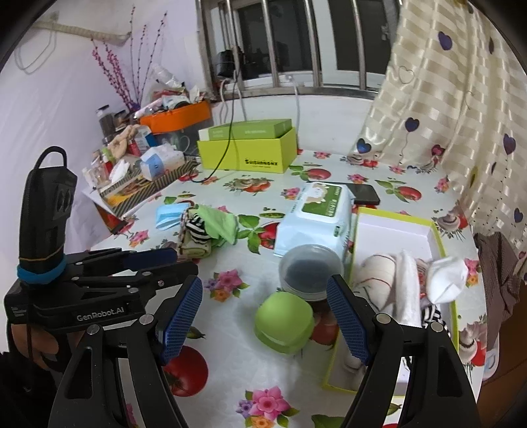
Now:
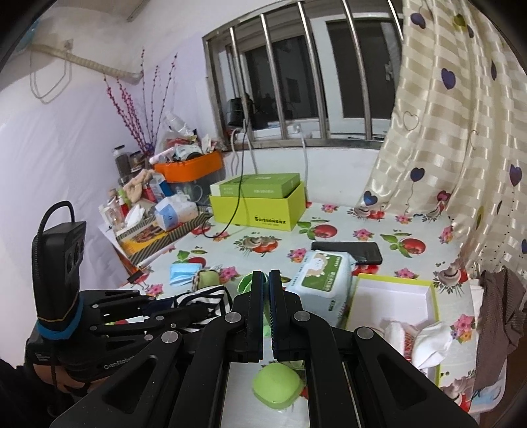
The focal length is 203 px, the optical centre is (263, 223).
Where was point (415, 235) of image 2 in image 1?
[410, 184]
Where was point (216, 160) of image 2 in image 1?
[204, 110]
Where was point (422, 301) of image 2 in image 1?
[424, 242]
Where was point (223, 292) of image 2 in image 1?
moved
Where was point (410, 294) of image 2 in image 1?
[412, 234]
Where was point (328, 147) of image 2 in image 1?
[321, 95]
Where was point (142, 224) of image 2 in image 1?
[126, 179]
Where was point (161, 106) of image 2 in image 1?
[149, 62]
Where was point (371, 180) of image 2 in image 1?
[364, 128]
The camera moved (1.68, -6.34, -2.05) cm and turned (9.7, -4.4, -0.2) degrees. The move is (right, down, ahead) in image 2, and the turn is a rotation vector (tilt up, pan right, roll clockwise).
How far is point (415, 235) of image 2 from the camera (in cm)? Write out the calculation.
Match in image 1: (410, 184)
Lens distortion: too large to triangulate
Depth by eye ~ 42.9 cm
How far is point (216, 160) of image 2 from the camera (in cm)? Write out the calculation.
Match in image 1: (204, 110)
Lens distortion: too large to triangulate
Depth by eye ~ 76.5 cm
